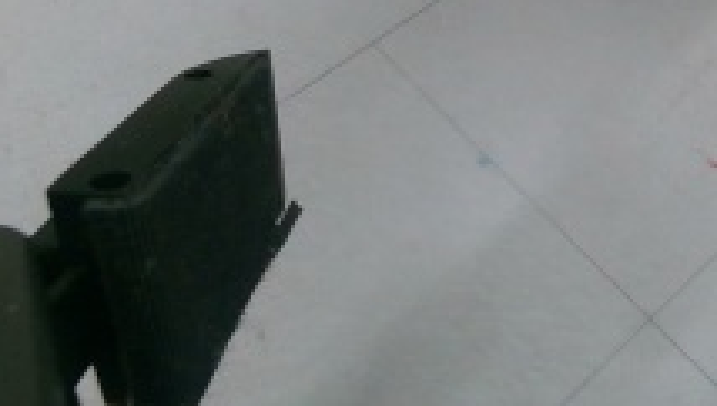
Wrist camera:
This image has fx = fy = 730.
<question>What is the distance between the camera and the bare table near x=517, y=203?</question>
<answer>0.156 m from the camera.</answer>
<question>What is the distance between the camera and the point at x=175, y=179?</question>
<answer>0.082 m from the camera.</answer>
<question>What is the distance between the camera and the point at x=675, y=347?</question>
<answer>0.138 m from the camera.</answer>
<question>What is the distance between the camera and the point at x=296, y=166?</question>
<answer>0.167 m from the camera.</answer>
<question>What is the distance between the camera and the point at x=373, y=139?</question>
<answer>0.168 m from the camera.</answer>
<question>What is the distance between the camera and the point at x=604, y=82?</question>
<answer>0.168 m from the camera.</answer>
